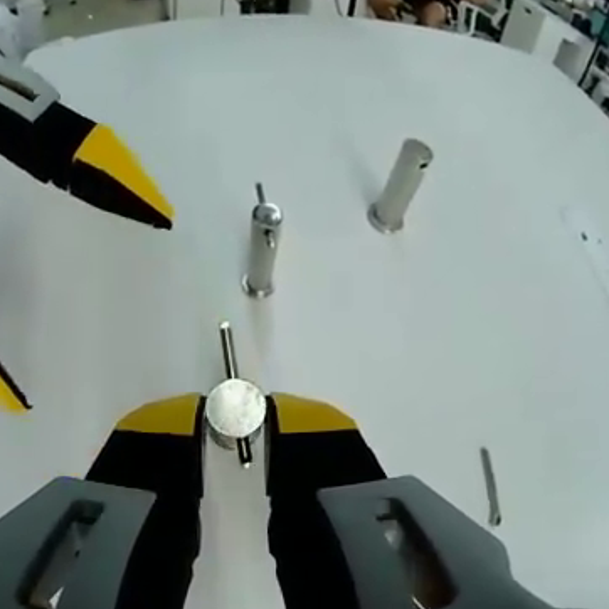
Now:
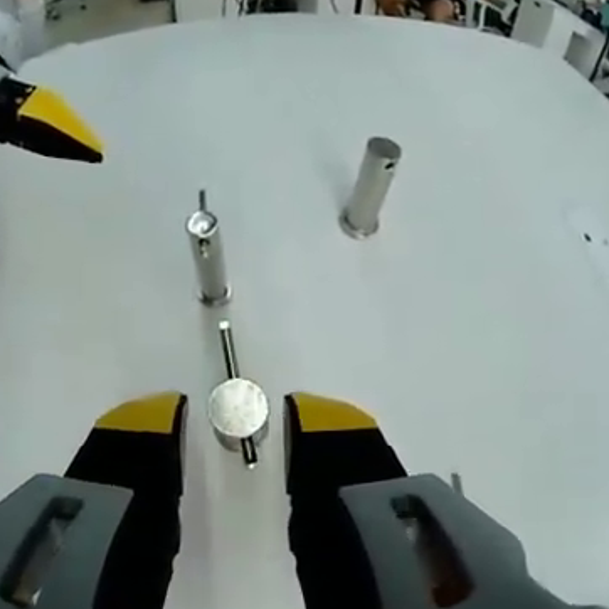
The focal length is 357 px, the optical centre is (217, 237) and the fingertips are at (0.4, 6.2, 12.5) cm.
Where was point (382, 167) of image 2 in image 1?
[416, 167]
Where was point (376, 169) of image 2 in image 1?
[410, 169]
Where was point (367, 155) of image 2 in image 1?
[401, 155]
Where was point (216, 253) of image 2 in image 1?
[276, 244]
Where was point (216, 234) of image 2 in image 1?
[279, 226]
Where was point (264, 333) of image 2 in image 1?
[301, 329]
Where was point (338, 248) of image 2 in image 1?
[370, 242]
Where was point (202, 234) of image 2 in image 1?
[269, 225]
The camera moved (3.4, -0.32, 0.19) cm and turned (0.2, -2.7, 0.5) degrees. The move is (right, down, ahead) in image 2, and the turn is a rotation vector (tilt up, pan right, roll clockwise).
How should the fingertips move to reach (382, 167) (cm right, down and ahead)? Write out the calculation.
Same point in image 1: (416, 167)
Lens distortion: too large to triangulate
Depth: about 17.0 cm
Right of the camera: about 8.6 cm
Down from the camera: about -3.7 cm
Offset = (right, down, depth) - fingertips = (8.6, -3.7, 17.0) - (0.4, 6.2, 12.5) = (8.2, -9.9, 4.5) cm
Between the fingers? no
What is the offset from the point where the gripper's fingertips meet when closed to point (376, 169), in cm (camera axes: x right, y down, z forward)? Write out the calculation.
Same point in image 1: (410, 169)
Lens distortion: too large to triangulate
Depth: about 17.3 cm
Right of the camera: about 8.4 cm
Down from the camera: about -3.6 cm
Offset = (right, down, depth) - fingertips = (8.4, -3.6, 17.3) - (0.4, 6.2, 12.5) = (8.0, -9.8, 4.8) cm
Between the fingers? no
